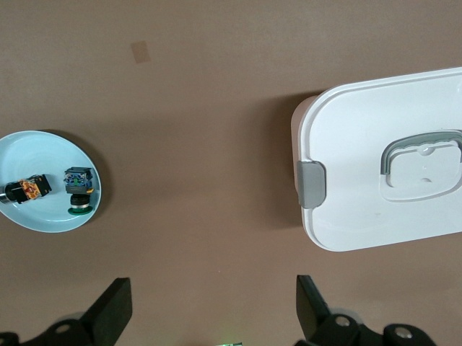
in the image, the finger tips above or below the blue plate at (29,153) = below
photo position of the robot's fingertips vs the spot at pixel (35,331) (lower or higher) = higher
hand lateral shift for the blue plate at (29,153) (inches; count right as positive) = -12.8
